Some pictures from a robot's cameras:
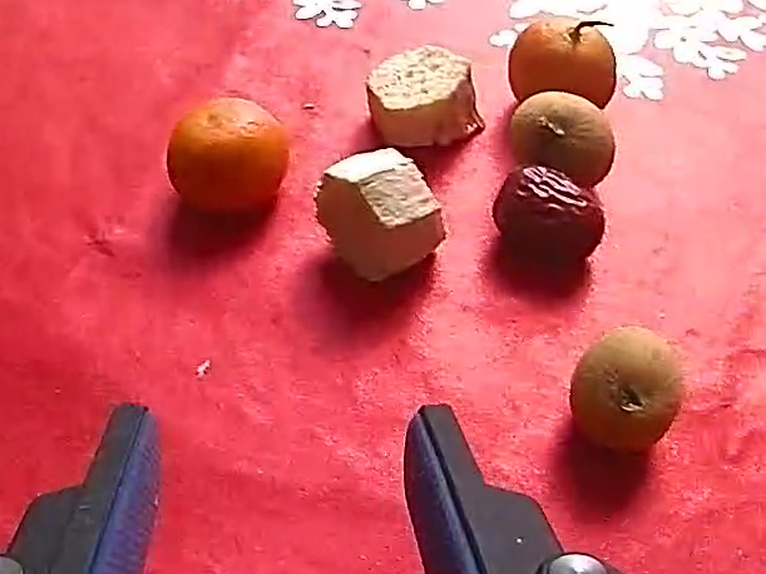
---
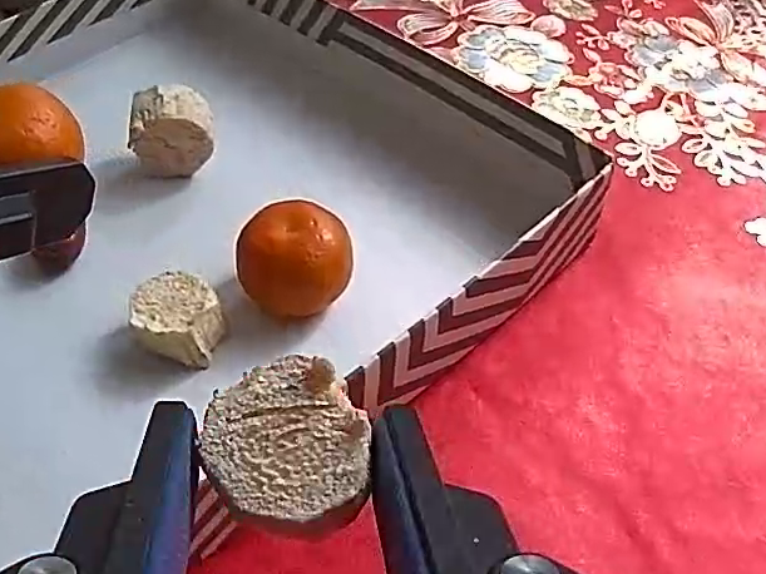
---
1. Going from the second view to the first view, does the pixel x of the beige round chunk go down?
no
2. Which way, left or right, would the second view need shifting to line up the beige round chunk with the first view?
right
